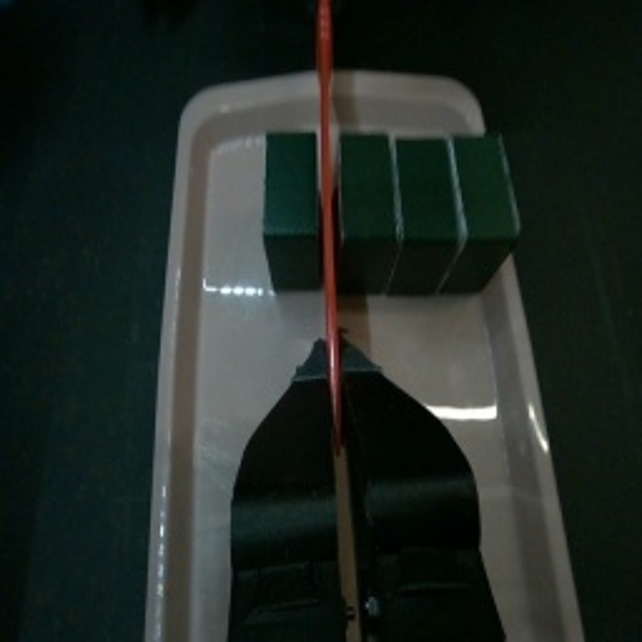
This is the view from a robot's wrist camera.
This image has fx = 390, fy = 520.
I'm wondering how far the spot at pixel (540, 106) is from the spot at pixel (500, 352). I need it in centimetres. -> Best guess: 11.9 centimetres.
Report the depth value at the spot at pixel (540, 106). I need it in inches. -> It's about 8.7 inches away.
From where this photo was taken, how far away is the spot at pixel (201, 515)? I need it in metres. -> Around 0.161 metres.
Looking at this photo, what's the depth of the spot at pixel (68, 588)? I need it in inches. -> 6.0 inches or so.
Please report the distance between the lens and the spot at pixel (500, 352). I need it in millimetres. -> Depth: 178 millimetres.
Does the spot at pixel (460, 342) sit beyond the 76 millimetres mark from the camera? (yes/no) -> yes
